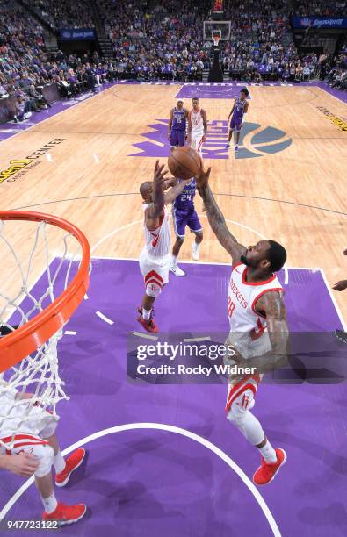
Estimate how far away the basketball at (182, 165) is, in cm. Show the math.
Edge pixels: (167, 163), (201, 163)
Real span ≈ 30.5 cm
Span in the image = 201 - 167 = 34 px
Focal length ≈ 360 px
Distance = focal length * real span / span in the image = 360 * 30.5 / 34 = 322.9 cm
